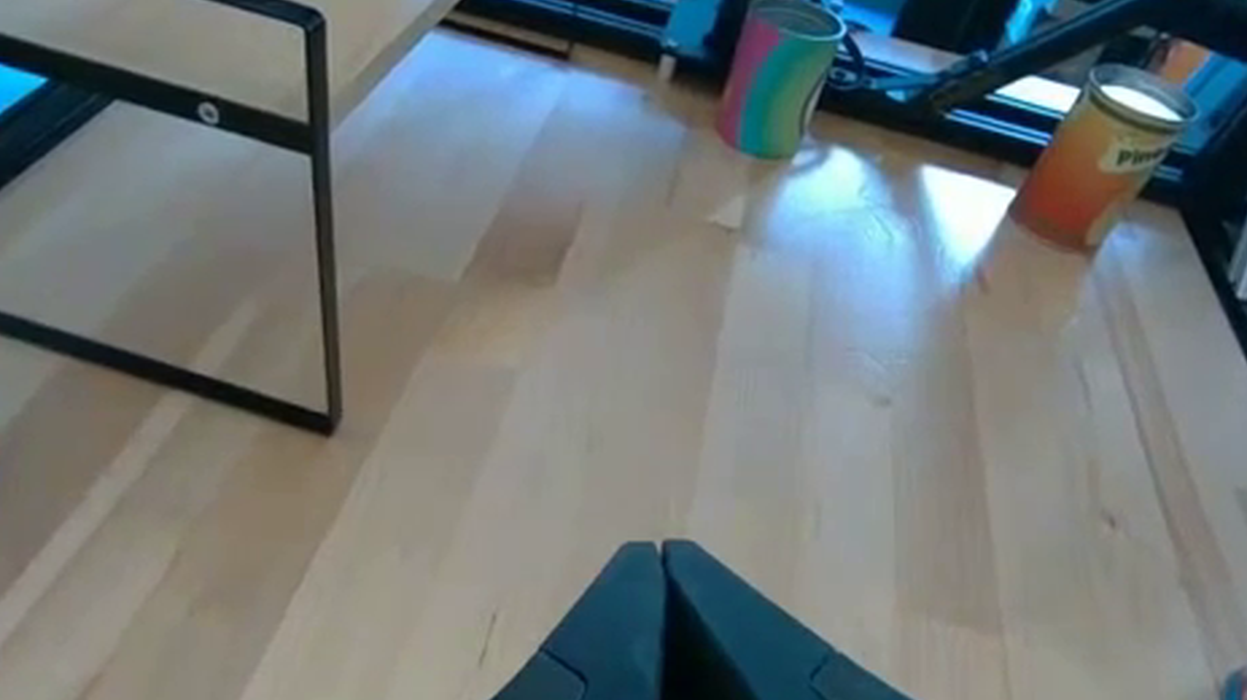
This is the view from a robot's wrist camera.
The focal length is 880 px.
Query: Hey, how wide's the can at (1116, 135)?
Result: 6.4 cm.
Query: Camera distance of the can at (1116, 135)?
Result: 54.9 cm.
